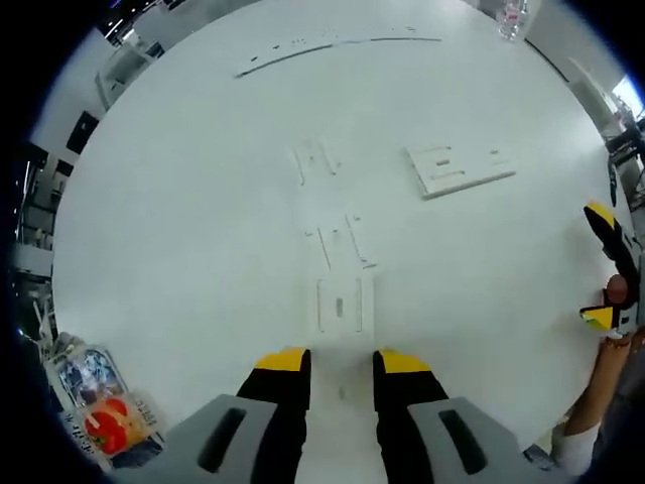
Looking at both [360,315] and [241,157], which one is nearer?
[360,315]

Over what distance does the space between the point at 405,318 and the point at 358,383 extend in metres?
0.058

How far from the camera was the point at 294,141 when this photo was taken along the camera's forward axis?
0.158 metres

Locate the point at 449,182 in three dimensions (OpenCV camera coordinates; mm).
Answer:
(87, -51, 142)

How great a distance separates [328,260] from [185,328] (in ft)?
0.471

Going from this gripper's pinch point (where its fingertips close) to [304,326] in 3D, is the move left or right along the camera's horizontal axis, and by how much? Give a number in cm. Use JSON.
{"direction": "left", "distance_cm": 1.9}

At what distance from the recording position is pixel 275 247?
147 millimetres

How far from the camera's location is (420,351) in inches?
5.03

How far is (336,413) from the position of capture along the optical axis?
0.125 meters

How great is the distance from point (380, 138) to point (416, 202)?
0.196ft

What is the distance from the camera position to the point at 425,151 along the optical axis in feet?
0.482

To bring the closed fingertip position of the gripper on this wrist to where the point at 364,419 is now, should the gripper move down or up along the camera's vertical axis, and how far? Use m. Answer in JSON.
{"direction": "down", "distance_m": 0.079}

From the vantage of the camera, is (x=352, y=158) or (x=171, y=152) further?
(x=171, y=152)

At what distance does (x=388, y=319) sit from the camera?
0.133m

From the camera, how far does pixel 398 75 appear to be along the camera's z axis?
16.2cm

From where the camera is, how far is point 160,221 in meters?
0.163

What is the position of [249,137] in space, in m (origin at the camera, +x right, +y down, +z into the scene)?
(-0.080, -0.101, 0.164)

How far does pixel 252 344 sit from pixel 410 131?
0.689 ft

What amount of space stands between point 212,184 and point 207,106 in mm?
128

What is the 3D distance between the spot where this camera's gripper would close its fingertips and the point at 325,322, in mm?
13

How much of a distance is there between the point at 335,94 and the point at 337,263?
15.7 centimetres

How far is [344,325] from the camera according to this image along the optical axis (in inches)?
5.32

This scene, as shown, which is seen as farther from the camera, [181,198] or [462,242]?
[181,198]

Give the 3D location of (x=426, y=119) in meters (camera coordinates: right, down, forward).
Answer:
(0.080, -0.114, 0.151)

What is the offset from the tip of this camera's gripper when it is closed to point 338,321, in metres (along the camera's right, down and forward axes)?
(0.003, -0.003, 0.012)
